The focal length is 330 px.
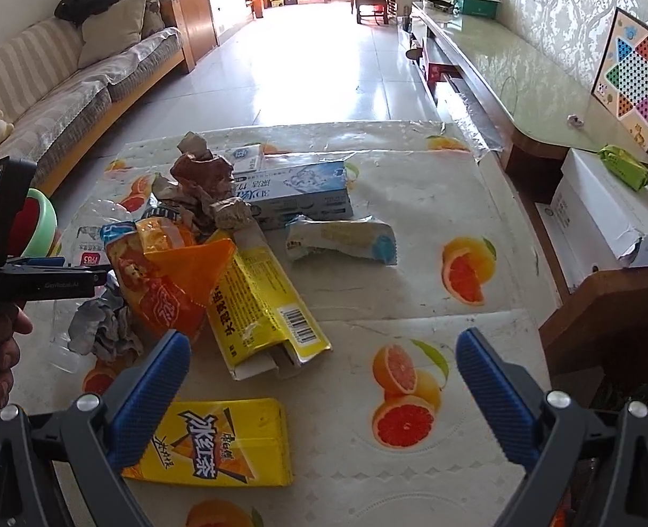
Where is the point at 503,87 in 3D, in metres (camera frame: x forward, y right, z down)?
(0.594, 0.420, -0.400)

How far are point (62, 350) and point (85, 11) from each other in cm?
221.6

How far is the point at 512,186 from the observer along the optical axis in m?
0.589

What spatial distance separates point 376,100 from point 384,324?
1.394m

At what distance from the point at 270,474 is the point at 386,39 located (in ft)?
8.762

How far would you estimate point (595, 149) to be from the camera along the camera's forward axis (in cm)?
43.6

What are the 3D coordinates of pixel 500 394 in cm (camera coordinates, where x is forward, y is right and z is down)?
(7.6, 4.8, 3.7)

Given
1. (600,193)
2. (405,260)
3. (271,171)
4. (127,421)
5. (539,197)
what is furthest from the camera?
(539,197)

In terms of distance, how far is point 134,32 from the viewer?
4.395ft

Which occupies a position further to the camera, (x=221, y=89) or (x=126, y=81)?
(x=221, y=89)

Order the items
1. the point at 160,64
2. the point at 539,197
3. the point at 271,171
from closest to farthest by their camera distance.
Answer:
the point at 271,171, the point at 539,197, the point at 160,64

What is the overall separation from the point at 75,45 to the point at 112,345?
2.205 metres

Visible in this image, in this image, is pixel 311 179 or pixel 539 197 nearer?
pixel 311 179

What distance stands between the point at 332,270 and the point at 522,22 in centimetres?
143.0

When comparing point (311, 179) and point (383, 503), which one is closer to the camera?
point (383, 503)

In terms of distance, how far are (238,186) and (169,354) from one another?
22.6cm

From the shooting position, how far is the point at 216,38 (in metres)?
2.229

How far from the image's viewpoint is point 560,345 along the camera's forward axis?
42.4cm

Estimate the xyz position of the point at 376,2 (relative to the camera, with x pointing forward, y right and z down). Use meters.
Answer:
(2.251, 0.481, -2.351)

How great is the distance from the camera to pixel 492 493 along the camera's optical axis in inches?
6.08

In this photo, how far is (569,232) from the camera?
1.540 feet

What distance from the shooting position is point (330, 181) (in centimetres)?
28.8

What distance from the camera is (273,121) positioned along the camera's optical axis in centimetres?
129.9
